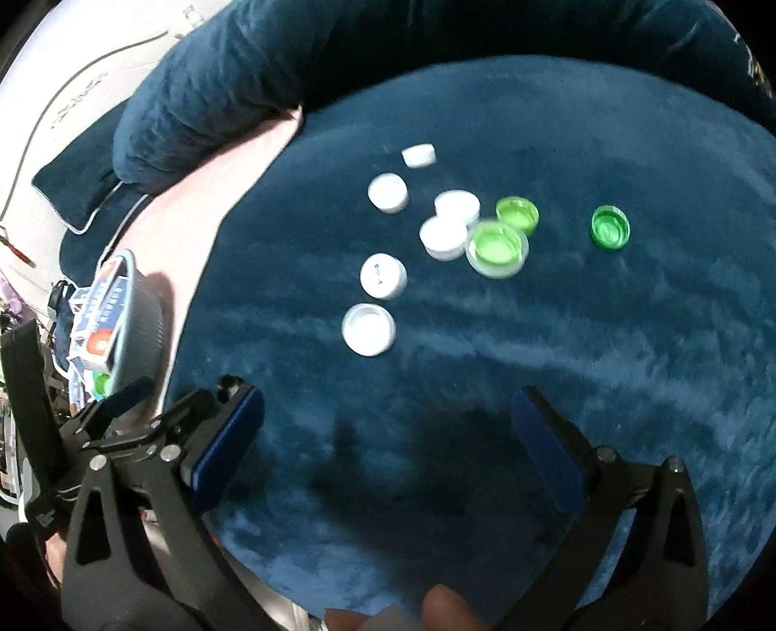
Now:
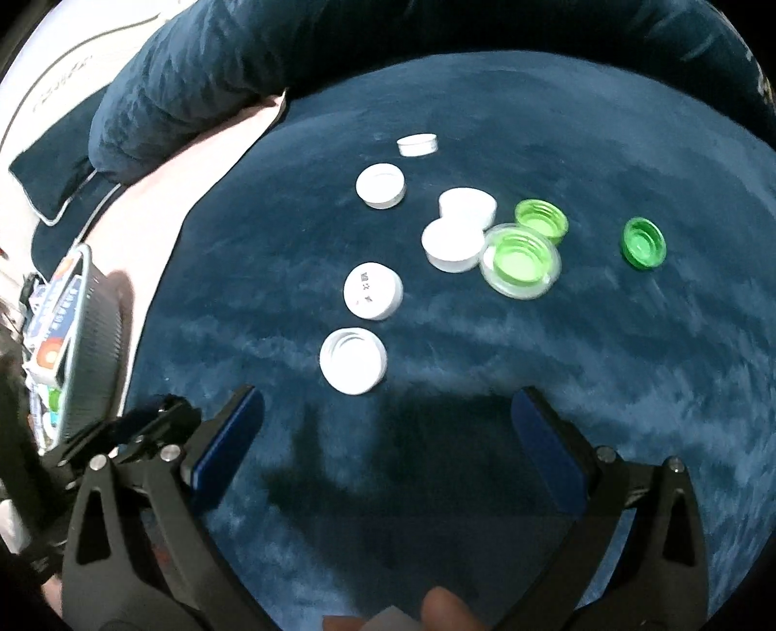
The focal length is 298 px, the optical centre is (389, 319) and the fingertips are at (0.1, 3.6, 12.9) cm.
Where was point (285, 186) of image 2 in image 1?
[307, 194]
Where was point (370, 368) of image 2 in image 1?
[382, 334]
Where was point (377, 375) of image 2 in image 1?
[387, 340]
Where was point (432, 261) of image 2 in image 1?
[429, 251]
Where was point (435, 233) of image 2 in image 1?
[429, 228]
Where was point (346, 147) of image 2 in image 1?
[359, 158]
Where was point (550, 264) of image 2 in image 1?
[521, 249]
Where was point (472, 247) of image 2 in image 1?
[459, 239]
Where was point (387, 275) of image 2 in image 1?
[394, 265]
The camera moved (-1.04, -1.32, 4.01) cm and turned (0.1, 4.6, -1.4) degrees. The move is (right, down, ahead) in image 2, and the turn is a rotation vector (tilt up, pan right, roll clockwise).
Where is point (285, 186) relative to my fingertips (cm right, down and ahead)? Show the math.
Same point in image 1: (307, 194)
Lens distortion: too large to triangulate
Depth ~ 22.1 cm
Right of the camera ~ -8.7 cm
Down from the camera ~ -11.2 cm
Offset = (right, down, depth) - fingertips = (-8.7, -11.2, 22.1) - (0.1, 3.6, 12.9) = (-8.8, -14.8, 9.2) cm
Is that point where the fingertips would close? no
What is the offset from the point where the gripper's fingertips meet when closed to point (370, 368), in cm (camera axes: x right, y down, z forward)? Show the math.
Same point in image 1: (382, 334)
Lens distortion: small
Without the rotation = (382, 334) rotated by (-0.1, -4.6, 1.4) degrees = (358, 334)
Parallax in y = 334 - 368 = -34 px
Pixels from centre = 334 - 319 = 15 px
Depth = (focal length * move down - pixels from centre * move ahead) / parallax = (298 * (-1.32) - 15 * 4.01) / (-34) = (-393.36 - 60.15) / (-34) = -453.51 / (-34) = 13.3 cm
Right of the camera = (x - centre x) * depth / focal length = (370 - 389) * 13.3 / 298 = -0.8 cm
Down from the camera = (y - centre y) * depth / focal length = (368 - 319) * 13.3 / 298 = 2.2 cm
Offset = (right, down, depth) - fingertips = (-0.8, 2.2, 13.3) - (0.1, 3.6, 12.9) = (-0.9, -1.4, 0.4) cm
Is that point where the fingertips would close? maybe
